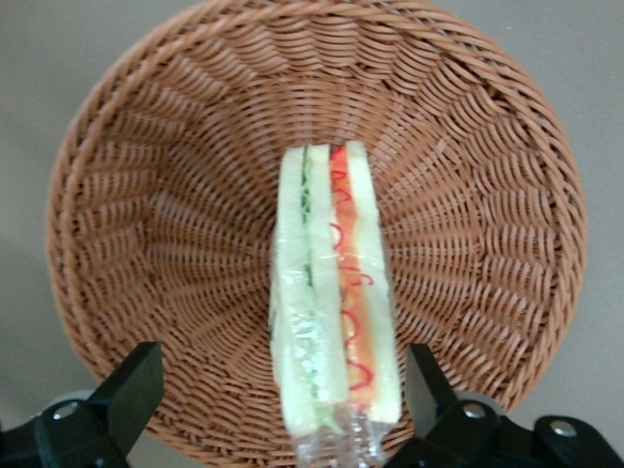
Would the horizontal pixel coordinate of the centre be smaller than that of the reddish-brown wicker basket at pixel [166, 169]?
A: yes
B: no
Answer:
B
Measuring x from the photo's centre, increasing to the left, is the reddish-brown wicker basket at pixel [166, 169]'s horizontal error positive or negative?
A: positive
B: negative
Answer:
A
